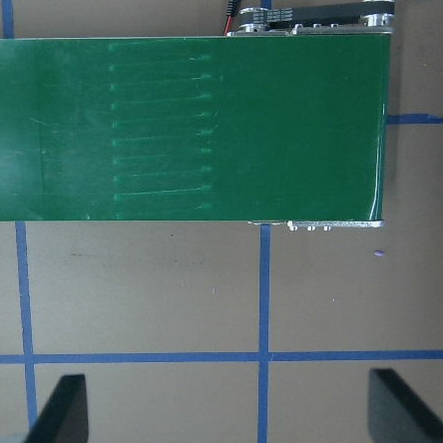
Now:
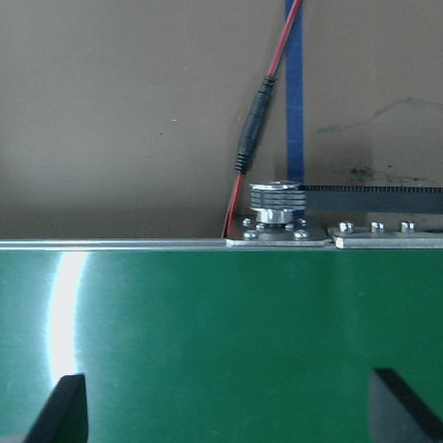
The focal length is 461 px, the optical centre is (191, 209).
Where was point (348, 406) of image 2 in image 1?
[299, 143]
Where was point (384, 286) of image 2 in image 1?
[321, 62]
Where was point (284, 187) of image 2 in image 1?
[262, 7]
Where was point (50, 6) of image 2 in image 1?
out of view
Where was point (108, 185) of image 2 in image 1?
[138, 25]
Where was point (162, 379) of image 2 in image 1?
[183, 129]
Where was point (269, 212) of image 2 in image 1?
[252, 24]
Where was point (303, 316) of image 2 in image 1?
[273, 83]
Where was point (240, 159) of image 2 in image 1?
[231, 5]
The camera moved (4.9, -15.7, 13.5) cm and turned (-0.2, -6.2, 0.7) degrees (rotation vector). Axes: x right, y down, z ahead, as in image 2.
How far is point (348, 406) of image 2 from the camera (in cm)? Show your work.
Match in image 1: (299, 143)
Lens distortion: small
With the camera's turn undone = (299, 143) rotated by (0.2, 6.2, -0.7) degrees = (352, 138)
Disparity in y = 138 - 406 = -268 px
Pixels from centre = 138 - 209 = -71 px
Depth = (focal length · move down - pixels from centre · move ahead) / disparity = (461 · (-15.7) - (-71) · 13.5) / (-268) = (-7237.7 - (-958.5)) / (-268) = -6279.2 / (-268) = 23.4 cm
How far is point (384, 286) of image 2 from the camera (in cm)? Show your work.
Match in image 1: (321, 62)
Lens distortion: small
With the camera's turn undone = (321, 62) rotated by (0.2, 6.2, -0.7) degrees = (375, 53)
Disparity in y = 53 - 286 = -233 px
Pixels from centre = 53 - 209 = -156 px
Depth = (focal length · move down - pixels from centre · move ahead) / disparity = (461 · (-15.7) - (-156) · 13.5) / (-233) = (-7237.7 - (-2106)) / (-233) = -5131.7 / (-233) = 22.0 cm
